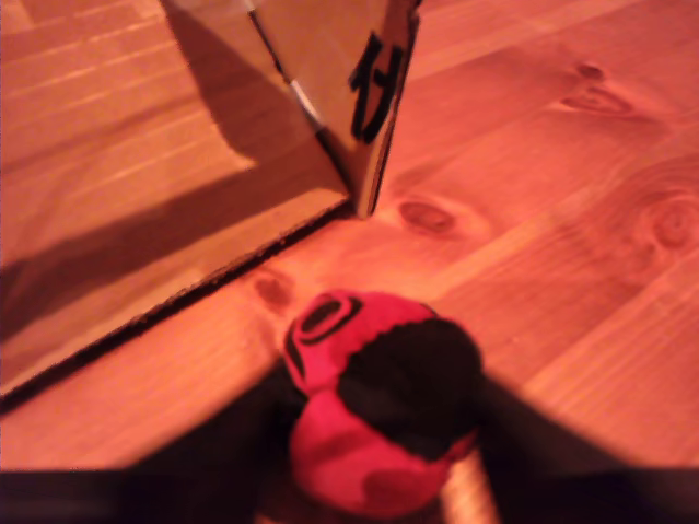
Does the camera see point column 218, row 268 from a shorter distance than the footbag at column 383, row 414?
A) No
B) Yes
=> A
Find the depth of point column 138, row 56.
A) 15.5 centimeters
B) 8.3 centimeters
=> A
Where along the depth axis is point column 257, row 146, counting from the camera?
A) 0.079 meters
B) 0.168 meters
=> B
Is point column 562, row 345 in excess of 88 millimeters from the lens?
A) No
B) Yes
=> B
